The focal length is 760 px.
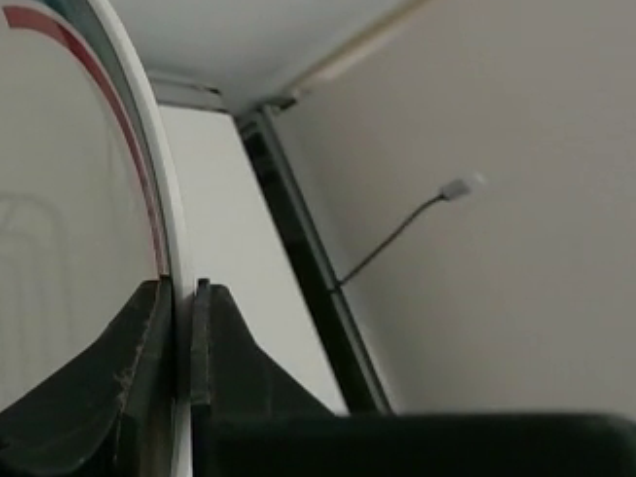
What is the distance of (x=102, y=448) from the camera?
6.6 centimetres

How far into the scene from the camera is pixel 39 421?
0.076 meters

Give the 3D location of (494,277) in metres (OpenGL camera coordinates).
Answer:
(0.222, -0.048, -1.014)

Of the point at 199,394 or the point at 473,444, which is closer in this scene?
the point at 473,444

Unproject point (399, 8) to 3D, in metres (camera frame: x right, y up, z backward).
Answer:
(0.108, 0.312, -1.042)

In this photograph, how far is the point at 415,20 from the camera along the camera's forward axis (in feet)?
3.427

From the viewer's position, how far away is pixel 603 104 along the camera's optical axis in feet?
3.067

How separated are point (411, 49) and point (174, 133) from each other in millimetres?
386

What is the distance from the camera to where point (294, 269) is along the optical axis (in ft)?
3.759

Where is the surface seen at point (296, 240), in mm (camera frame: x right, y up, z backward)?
(-35, -2, -1144)

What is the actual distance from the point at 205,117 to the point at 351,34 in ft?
0.940

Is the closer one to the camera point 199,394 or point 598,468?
point 598,468

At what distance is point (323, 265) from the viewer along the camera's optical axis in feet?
3.668

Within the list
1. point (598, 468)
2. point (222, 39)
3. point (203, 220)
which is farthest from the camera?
point (222, 39)

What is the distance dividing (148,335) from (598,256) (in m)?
0.913

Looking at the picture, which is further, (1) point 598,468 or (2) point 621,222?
(2) point 621,222

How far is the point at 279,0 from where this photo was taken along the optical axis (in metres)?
0.884

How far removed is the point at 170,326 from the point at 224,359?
3.0 centimetres

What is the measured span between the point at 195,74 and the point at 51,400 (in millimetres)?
926

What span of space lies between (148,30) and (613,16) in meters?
0.538

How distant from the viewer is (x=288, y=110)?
1.150 metres

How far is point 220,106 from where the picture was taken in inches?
37.14

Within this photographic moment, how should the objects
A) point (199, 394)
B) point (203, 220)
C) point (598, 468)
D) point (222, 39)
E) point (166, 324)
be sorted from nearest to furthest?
point (598, 468) < point (199, 394) < point (166, 324) < point (203, 220) < point (222, 39)
